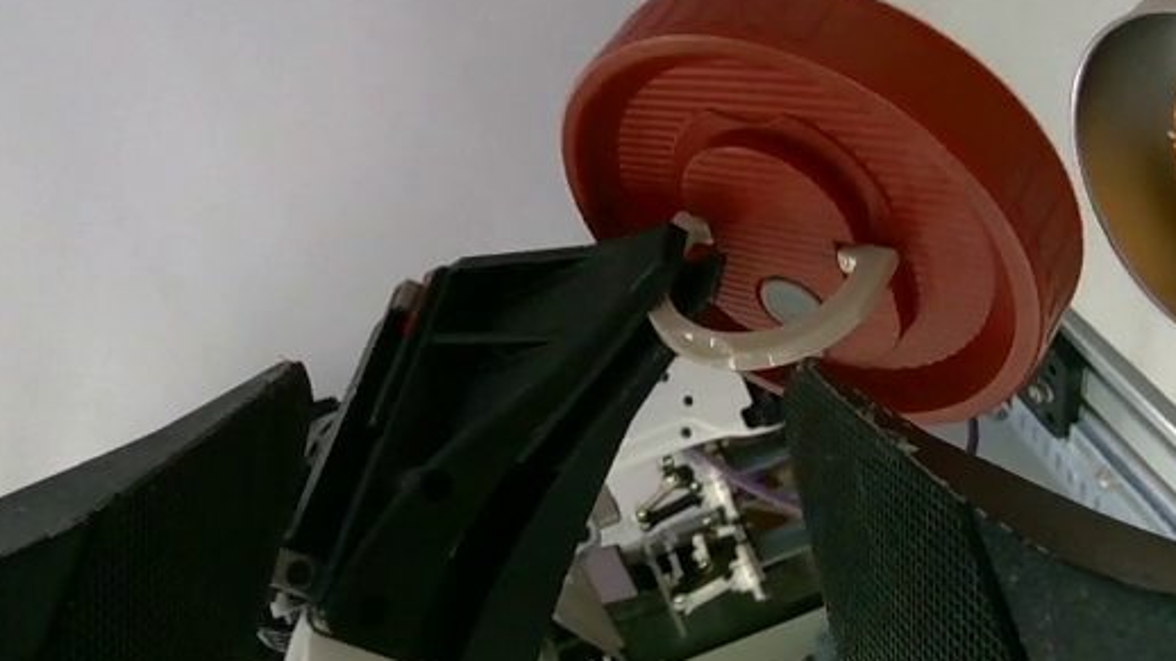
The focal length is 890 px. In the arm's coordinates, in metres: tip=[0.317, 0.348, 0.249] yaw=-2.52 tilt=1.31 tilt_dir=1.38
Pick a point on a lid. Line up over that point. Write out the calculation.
Lid: pixel (906, 148)
Spot straight below the gripper: (1026, 193)
Gap right in the picture ~ -0.013 m
Gap up in the picture ~ -0.004 m
Picture right, in the arm's axes = (cos(yaw), sin(yaw)) = (cos(-2.52), sin(-2.52)) = (-0.813, -0.582)
Picture up, in the arm's axes = (-sin(yaw), cos(yaw)) = (0.582, -0.813)
Move = gap right * picture right + gap up * picture up = -0.013 * (-0.813, -0.582) + (-0.004) * (0.582, -0.813) = (0.008, 0.011) m
New position = tip + move = (0.317, 0.348) + (0.008, 0.011) = (0.325, 0.359) m
Length of the move = sqrt(0.008**2 + 0.011**2) = 0.014 m
Lined up already (within 0.02 m)? 0.014 < 0.02, so yes
